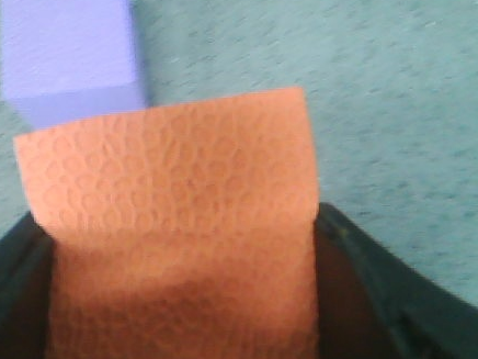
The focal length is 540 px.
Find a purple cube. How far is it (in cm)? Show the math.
Position in the image: (71, 64)
Edge pixels: (1, 61), (135, 40)
Size in pixels = √((135 − 1)² + (61 − 40)²) = 136 px
Physical size ≈ 6.3 cm
Depth = focal length × physical size / size in pixels = 540 × 6.3 / 136 = 25.0 cm
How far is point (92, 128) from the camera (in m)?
0.102
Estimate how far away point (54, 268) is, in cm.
10.1
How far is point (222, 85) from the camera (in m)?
0.308
